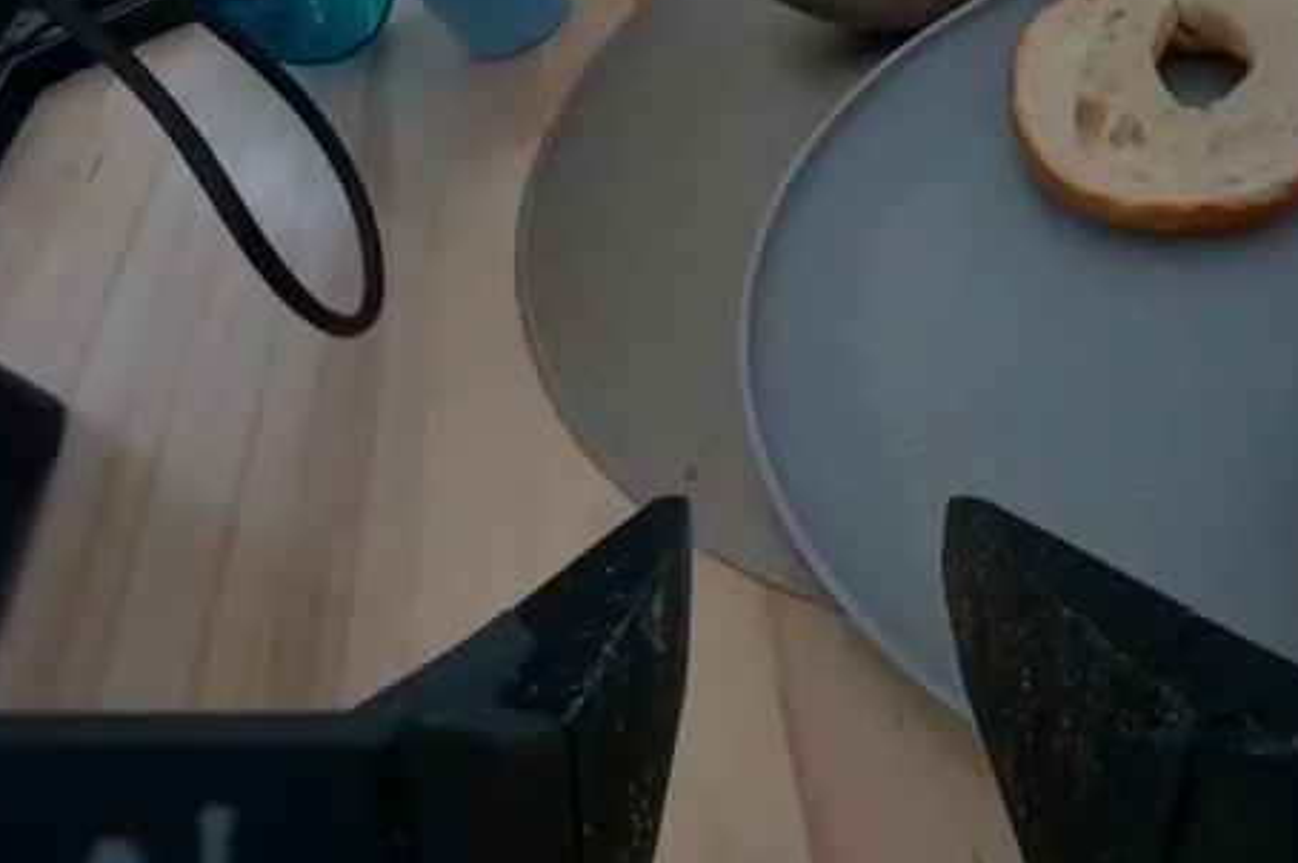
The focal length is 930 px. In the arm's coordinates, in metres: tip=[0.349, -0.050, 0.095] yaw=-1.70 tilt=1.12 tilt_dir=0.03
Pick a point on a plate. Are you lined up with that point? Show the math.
Plate: pixel (1030, 378)
Spot straight below the gripper: (963, 809)
Offset right in the image ≈ 0.033 m
Offset up in the image ≈ 0.092 m
Image right, in the arm's axes = (cos(yaw), sin(yaw)) = (cos(-1.70), sin(-1.70)) = (-0.129, -0.992)
Image up, in the arm's axes = (-sin(yaw), cos(yaw)) = (0.992, -0.129)
Move = offset right · image right + offset up · image up = 0.033 · (-0.129, -0.992) + 0.092 · (0.992, -0.129) = (0.087, -0.045) m
New position = tip + move = (0.349, -0.050) + (0.087, -0.045) = (0.436, -0.095) m
Distance to move = √(0.087² + (-0.045)²) = 0.098 m
Lined up (within 0.02 m)? 0.098 ≥ 0.02, so no
